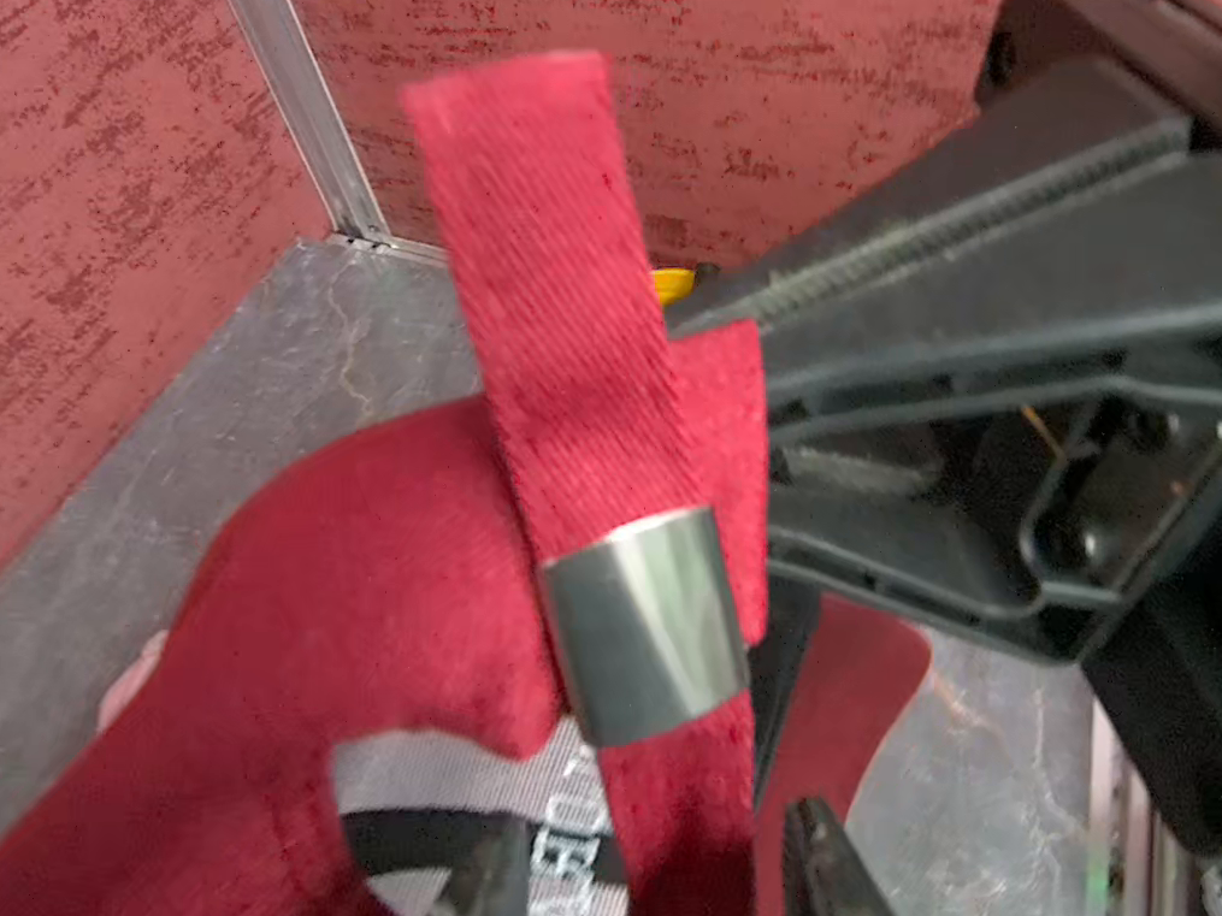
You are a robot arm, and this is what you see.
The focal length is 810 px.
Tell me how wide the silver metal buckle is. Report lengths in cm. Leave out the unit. 1.8
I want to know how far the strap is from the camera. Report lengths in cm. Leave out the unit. 7.5
